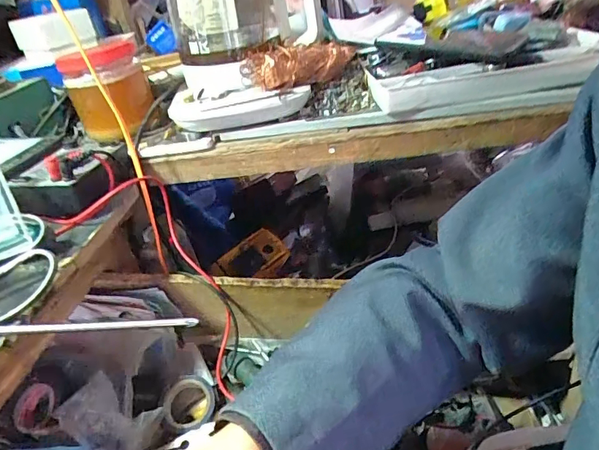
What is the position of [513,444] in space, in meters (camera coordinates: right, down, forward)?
(0.250, 0.256, 0.533)

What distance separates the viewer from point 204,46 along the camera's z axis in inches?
21.45

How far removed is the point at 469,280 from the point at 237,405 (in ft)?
0.580

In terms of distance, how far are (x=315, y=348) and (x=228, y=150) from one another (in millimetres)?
287

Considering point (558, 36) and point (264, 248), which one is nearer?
point (558, 36)

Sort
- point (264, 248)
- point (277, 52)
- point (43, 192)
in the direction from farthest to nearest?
point (264, 248)
point (277, 52)
point (43, 192)

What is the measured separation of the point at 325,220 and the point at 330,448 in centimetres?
71.5

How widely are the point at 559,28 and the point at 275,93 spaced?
1.134 ft

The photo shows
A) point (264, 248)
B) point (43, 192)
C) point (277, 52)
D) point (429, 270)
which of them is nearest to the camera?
point (429, 270)

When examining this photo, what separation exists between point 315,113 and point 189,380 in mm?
318

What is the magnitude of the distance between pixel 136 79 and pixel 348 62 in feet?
0.878

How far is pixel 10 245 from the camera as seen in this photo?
0.369m

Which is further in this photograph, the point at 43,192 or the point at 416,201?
the point at 416,201

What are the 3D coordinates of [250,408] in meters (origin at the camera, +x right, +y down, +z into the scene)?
(-0.028, 0.105, 0.261)

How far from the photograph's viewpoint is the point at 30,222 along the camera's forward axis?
392 millimetres

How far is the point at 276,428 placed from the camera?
0.828ft

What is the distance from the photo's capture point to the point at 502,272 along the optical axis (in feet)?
0.987

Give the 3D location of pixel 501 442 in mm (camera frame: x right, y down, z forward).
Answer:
(240, 258, 542)

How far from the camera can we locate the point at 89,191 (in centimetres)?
49.5

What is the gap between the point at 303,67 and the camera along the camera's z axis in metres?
0.533

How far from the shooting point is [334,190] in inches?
36.96

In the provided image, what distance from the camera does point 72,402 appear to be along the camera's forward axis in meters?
0.398
